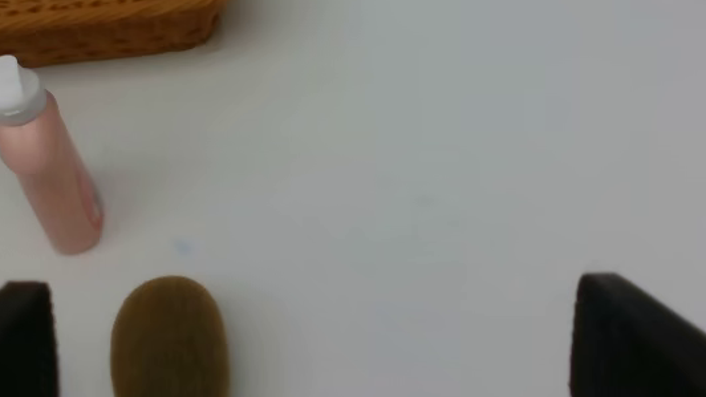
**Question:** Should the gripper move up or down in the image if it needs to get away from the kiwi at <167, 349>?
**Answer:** up

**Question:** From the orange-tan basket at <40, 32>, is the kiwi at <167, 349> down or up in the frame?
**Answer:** down

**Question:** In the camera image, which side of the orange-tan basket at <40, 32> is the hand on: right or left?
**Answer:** right

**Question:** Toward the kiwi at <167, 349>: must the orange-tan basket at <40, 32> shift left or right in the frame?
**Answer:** right

